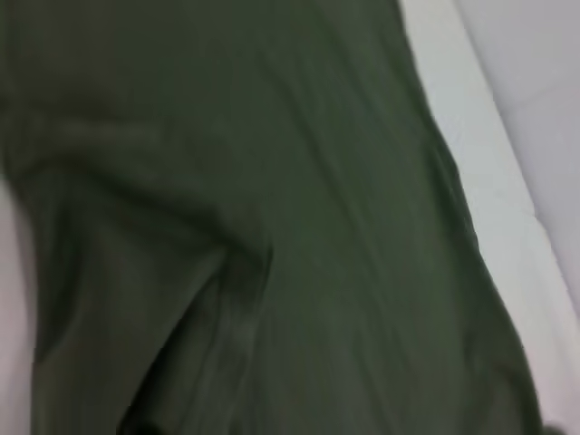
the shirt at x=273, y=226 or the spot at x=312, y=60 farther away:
spot at x=312, y=60
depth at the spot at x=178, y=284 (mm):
242
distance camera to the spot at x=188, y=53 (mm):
331
